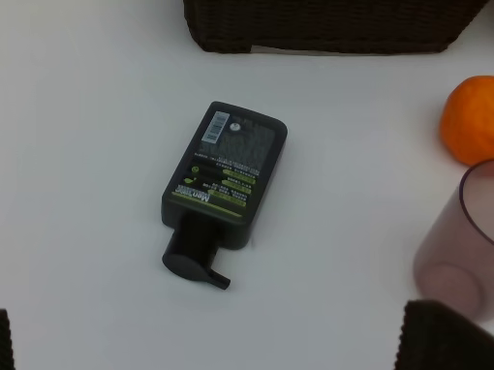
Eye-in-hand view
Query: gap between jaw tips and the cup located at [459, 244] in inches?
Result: 10.7 inches
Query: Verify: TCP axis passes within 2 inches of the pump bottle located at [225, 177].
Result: no
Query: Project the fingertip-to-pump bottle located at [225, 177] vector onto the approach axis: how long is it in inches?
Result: 11.1 inches
